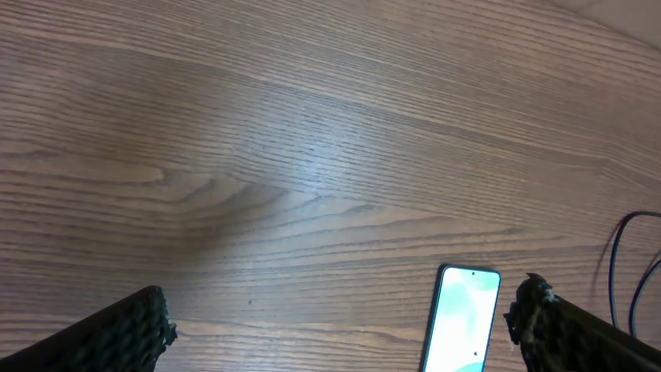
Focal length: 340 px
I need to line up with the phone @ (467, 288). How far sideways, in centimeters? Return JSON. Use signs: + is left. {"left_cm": -14.4}
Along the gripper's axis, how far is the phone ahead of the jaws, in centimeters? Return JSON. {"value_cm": 20.0}
